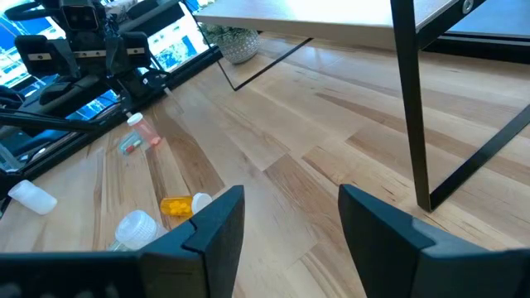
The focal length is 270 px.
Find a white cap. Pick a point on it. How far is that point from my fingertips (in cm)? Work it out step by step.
Where the fingertips would meet: pixel (295, 194), depth ≈ 10.9 cm
White cap: pixel (199, 199), depth ≈ 29.0 cm
Ahead = object depth - fingertip depth = 29.0 - 10.9 = 18.1 cm
Right of the fingertips ≈ -8.6 cm
Down from the fingertips ≈ 3.6 cm
Straight-line distance = √(ahead² + right² + down²) = √(18.1² + (-8.6)² + 3.6²) = 20.4 cm
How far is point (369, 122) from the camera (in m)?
0.302
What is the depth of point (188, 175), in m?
0.371
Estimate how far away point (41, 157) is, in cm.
64.4
